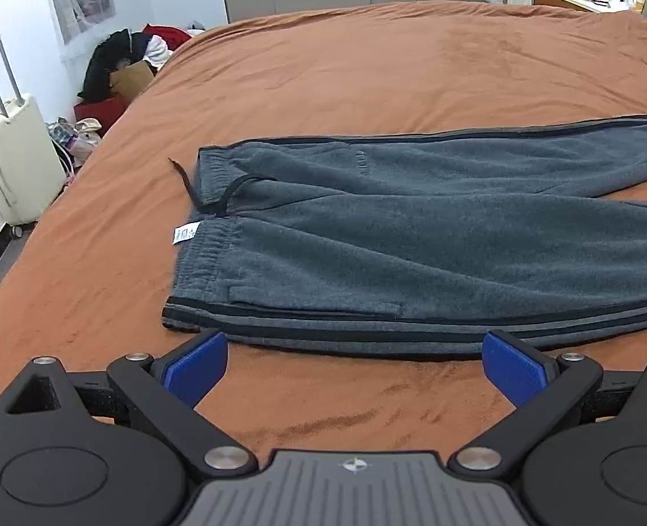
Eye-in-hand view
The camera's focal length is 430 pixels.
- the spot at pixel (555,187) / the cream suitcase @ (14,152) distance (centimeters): 202.0
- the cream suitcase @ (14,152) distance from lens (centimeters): 148.5
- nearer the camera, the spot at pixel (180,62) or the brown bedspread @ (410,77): brown bedspread @ (410,77)
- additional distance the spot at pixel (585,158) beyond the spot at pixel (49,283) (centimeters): 6.9
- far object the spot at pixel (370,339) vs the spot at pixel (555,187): spot at pixel (555,187)
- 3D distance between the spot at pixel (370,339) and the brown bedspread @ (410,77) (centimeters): 63.6
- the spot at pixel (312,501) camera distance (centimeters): 5.5
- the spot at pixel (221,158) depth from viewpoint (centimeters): 59.2
